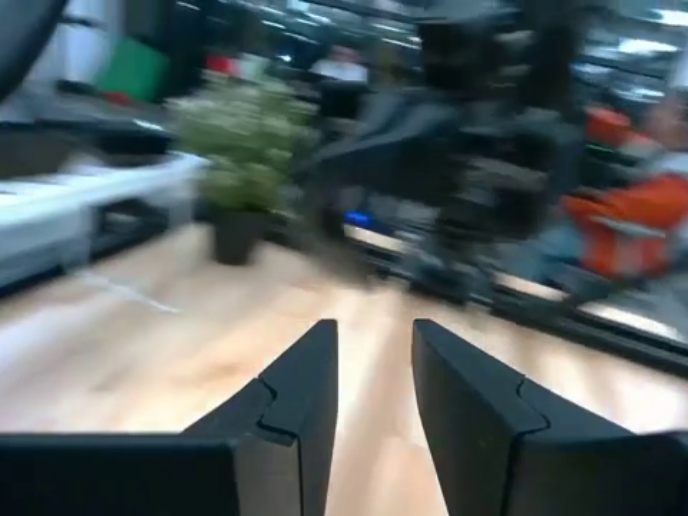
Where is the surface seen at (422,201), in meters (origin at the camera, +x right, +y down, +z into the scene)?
(0.050, -0.036, 0.300)

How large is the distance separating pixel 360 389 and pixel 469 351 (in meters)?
0.34

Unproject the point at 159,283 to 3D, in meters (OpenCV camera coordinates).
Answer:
(-0.201, 0.027, 0.502)

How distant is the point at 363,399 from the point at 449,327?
0.643 feet

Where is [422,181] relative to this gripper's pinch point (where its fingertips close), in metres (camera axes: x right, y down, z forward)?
(0.041, -0.068, 0.184)

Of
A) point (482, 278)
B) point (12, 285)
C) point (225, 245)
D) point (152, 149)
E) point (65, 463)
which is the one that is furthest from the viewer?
point (482, 278)

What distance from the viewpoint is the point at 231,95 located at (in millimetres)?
505

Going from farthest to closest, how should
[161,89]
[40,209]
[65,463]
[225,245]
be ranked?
[161,89] > [225,245] > [40,209] > [65,463]

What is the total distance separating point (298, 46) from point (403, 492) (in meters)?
4.13

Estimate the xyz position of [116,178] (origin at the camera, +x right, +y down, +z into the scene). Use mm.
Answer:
(-159, -56, 322)

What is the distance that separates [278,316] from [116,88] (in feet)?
15.49

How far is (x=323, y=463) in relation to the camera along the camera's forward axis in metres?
0.08

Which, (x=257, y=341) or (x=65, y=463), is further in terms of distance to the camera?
(x=257, y=341)

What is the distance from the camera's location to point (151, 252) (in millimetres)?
563

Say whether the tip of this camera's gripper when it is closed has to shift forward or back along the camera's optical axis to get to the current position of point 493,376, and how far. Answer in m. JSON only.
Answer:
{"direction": "back", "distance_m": 0.033}

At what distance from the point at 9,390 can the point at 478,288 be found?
1.670ft

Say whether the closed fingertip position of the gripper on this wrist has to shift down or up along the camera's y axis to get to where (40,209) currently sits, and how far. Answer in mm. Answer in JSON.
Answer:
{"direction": "up", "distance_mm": 48}

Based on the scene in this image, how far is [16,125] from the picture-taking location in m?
0.26

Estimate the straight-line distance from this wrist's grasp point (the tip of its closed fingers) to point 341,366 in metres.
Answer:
0.34

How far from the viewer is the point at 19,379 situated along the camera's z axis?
32.9cm

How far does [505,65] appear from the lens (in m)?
0.30

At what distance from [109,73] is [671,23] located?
4.57m

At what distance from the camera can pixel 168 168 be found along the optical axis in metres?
0.37

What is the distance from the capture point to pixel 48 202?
0.869ft

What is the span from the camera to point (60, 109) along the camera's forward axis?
298 millimetres

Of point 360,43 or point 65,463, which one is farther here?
point 360,43

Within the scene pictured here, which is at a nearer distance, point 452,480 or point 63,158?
point 452,480
